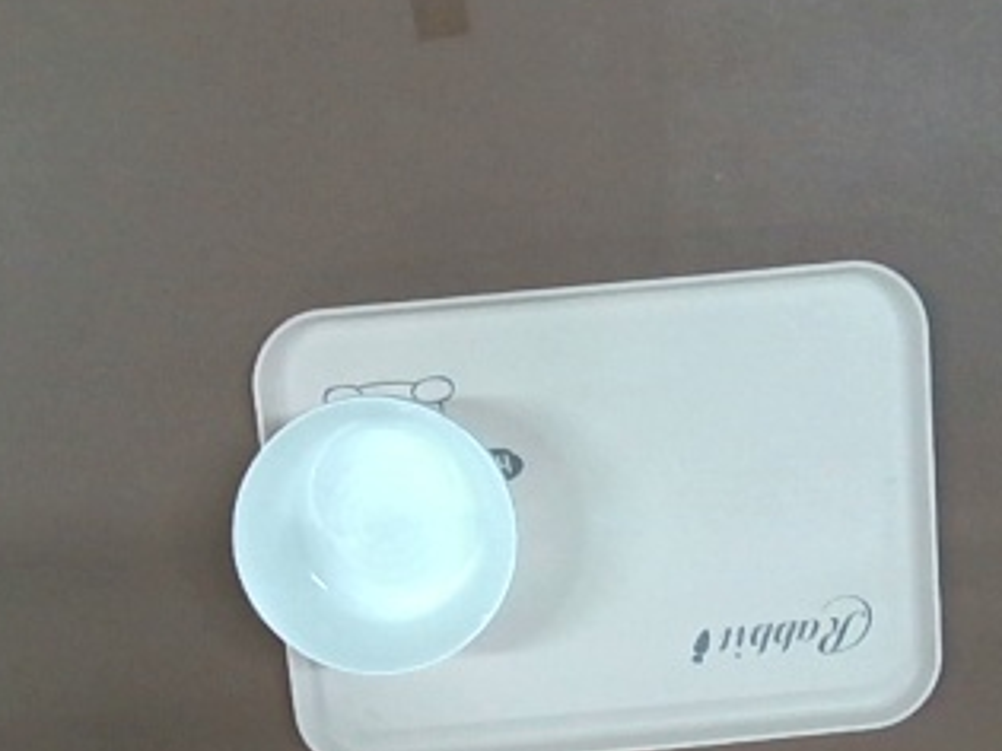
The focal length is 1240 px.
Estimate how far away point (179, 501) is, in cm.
57.2
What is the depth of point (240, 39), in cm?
54.0
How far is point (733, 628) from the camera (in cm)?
58.4
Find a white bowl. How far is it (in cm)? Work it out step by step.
Location: (370, 513)
Opposite edges: (233, 536), (516, 536)
Span in the image = 516 - 233 = 283 px
True span ≈ 12.0 cm
Depth = focal length · true span / span in the image = 1240 · 12.0 / 283 = 52.6 cm
